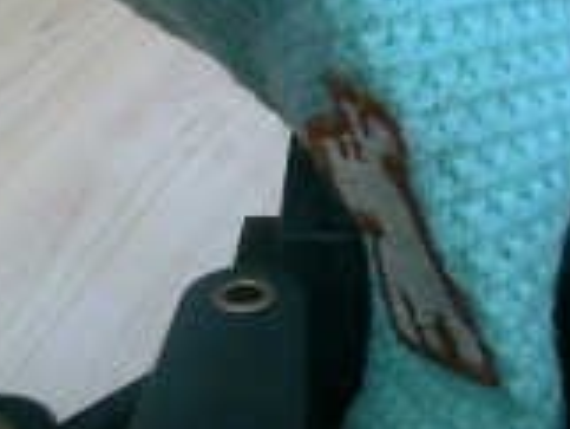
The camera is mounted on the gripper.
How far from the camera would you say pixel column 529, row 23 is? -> around 74 millimetres
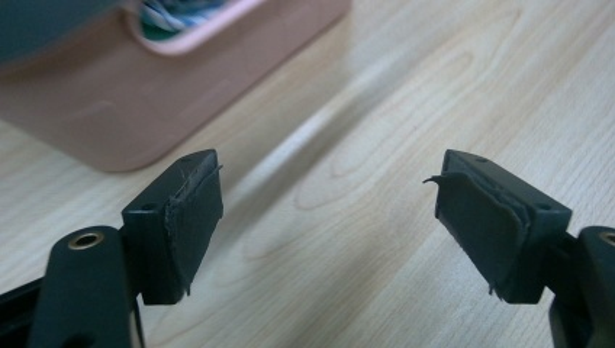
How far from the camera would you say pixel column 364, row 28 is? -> around 177 millimetres
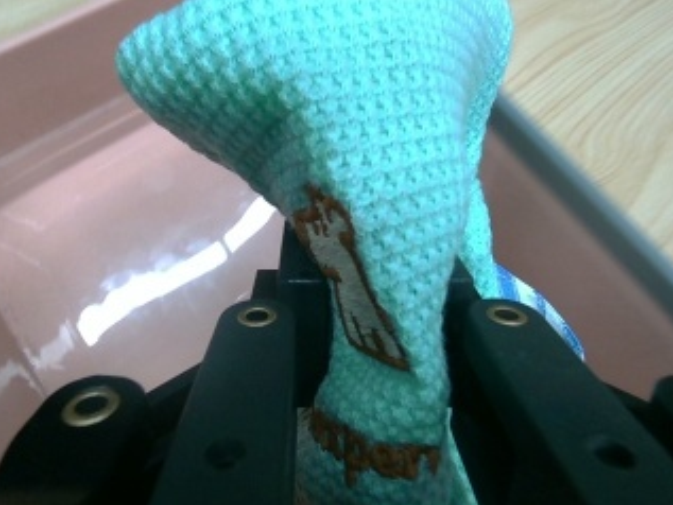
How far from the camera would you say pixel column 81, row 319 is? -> around 197 millimetres
